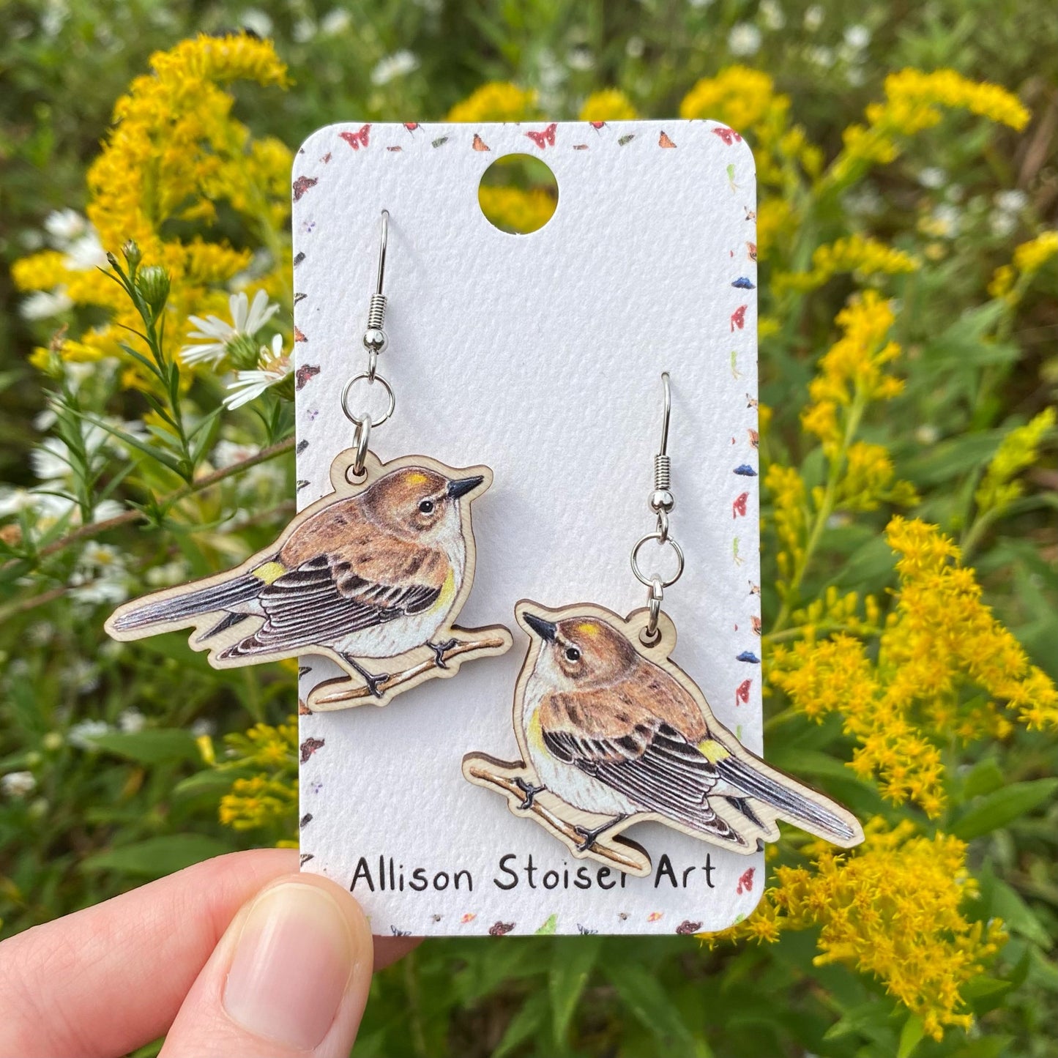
Quick check: width of the textured paper card at (553,489)? Round it. Reply in plain English. Answer: The estimated width of the textured paper card at (553,489) is 2 inches.
How long do you think the textured paper card at (553,489) is? Round it. Reply in plain English. Answer: The length of the textured paper card at (553,489) is about 4 inches.
I want to know how far the silver jump ring at (653,611) is from the camera. Round it. Reply in plain English. Answer: Measured from the camera, the silver jump ring at (653,611) is 6 inches away.
Guess how far the textured paper card at (553,489) is from the lens. Round it. Reply in plain English. Answer: The textured paper card at (553,489) has a depth from the camera of 6 inches.
